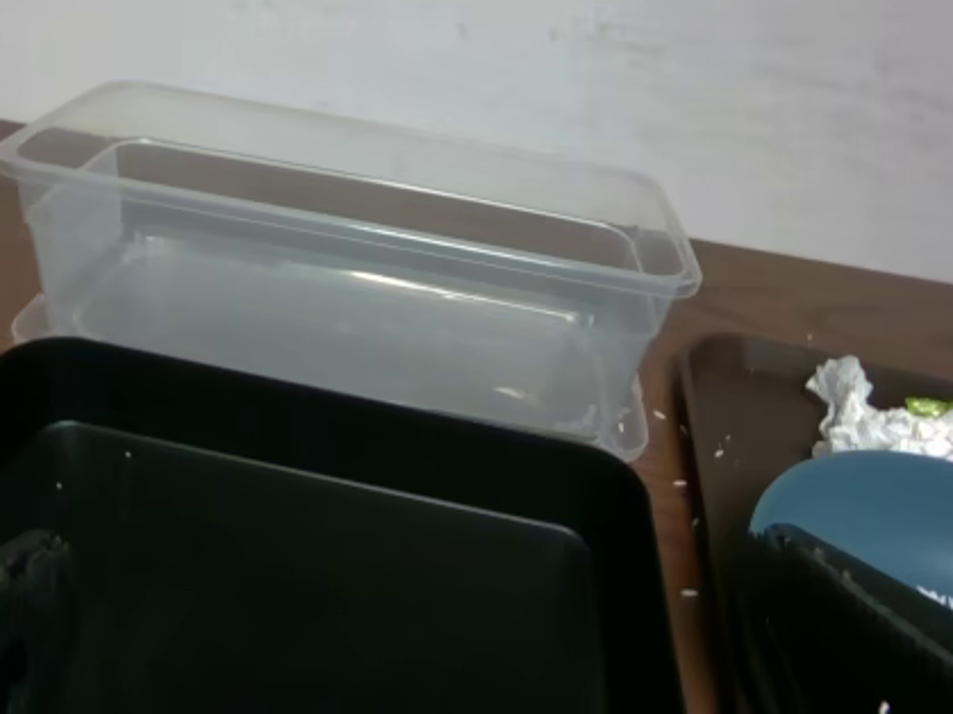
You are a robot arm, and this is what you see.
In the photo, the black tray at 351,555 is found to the left of the gripper.
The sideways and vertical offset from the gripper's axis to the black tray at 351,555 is 0.02 metres to the left and 0.15 metres down.
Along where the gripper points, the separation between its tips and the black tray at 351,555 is 0.15 metres.
